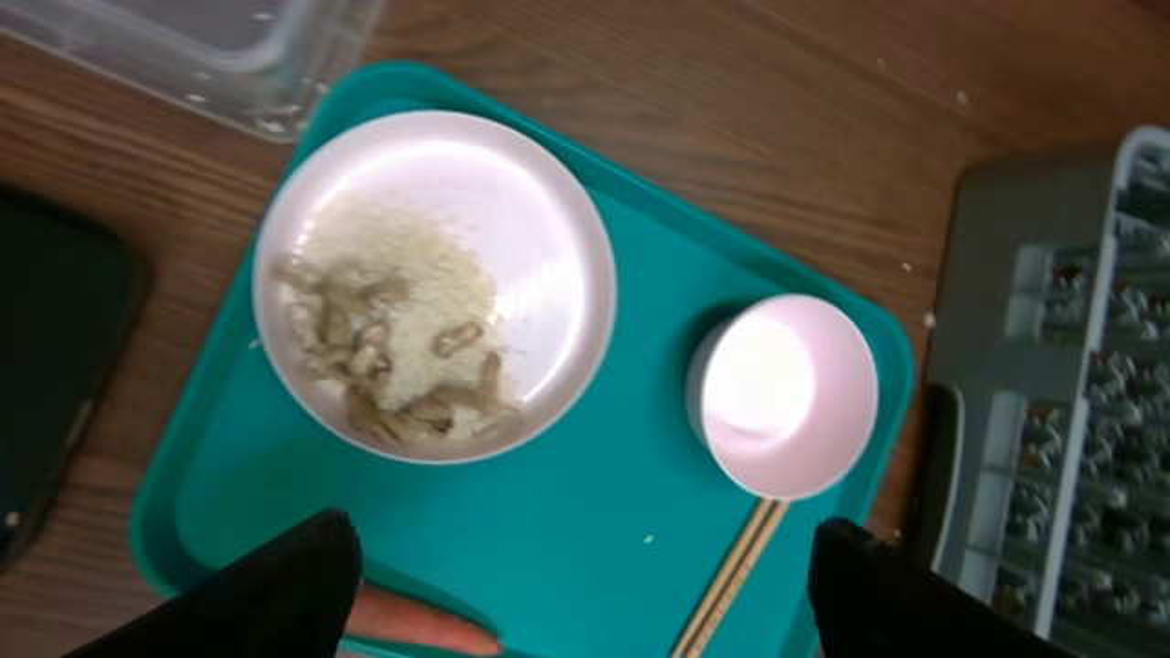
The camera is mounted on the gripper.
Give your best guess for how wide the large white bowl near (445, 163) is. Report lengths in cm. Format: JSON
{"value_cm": 18.6}
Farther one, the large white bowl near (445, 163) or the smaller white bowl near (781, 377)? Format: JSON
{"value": "smaller white bowl"}
